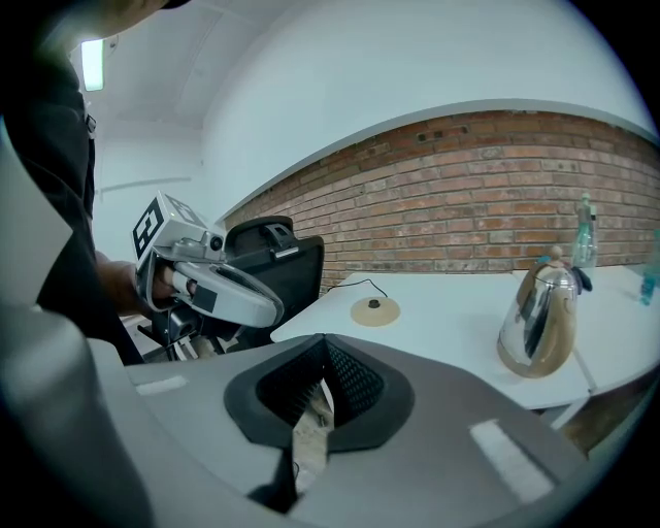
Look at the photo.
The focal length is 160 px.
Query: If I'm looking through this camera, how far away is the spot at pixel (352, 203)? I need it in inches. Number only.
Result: 32.0
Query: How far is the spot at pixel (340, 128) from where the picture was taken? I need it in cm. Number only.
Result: 59.9
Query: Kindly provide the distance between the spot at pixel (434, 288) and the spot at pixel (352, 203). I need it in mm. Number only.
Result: 573
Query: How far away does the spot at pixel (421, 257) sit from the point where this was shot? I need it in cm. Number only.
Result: 67.1
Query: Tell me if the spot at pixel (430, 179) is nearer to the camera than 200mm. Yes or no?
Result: no
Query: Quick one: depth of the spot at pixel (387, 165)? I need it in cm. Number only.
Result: 65.4
